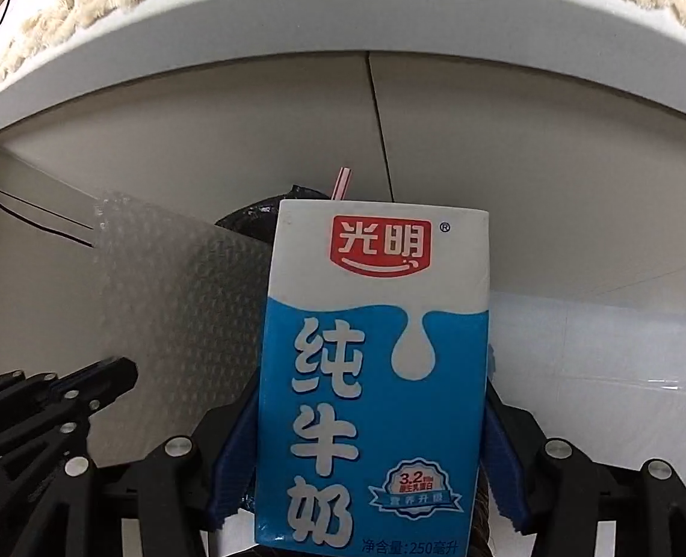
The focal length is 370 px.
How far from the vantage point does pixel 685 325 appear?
0.710 meters

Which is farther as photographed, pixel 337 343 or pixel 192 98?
pixel 192 98

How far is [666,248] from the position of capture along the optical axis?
26.4 cm

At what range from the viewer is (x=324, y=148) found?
0.251 meters

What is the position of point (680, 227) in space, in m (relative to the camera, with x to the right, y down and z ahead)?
(0.283, -0.045, 0.214)

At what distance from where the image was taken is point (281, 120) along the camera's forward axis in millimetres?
221

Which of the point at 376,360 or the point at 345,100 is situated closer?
the point at 376,360

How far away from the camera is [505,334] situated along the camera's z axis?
2.723 feet

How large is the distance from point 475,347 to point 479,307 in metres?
0.011

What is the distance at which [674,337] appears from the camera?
0.718 metres

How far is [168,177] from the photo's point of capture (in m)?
0.343

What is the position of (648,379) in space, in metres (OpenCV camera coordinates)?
(0.820, 0.275, 0.725)

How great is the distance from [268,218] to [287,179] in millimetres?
38

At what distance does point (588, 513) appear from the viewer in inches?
1.95

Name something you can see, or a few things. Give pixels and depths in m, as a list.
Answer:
- milk carton (373, 373): 0.097 m

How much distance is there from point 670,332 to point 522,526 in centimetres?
109.4

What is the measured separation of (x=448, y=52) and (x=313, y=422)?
0.131 meters

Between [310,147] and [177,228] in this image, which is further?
[310,147]
